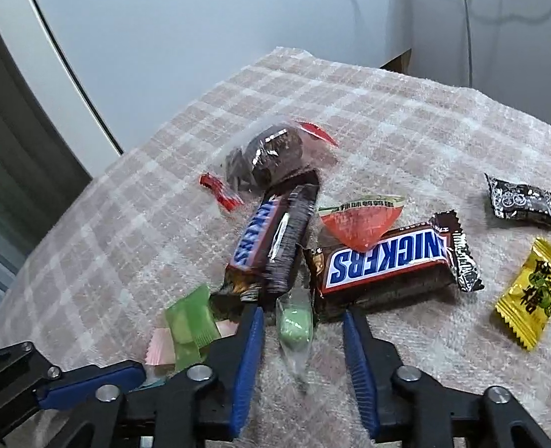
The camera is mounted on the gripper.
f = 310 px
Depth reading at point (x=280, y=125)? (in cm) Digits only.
18.2

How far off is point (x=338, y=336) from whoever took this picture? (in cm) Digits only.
11.8

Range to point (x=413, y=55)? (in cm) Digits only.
57.0

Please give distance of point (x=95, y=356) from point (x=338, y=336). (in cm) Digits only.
13.2

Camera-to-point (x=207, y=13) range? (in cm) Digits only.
27.2

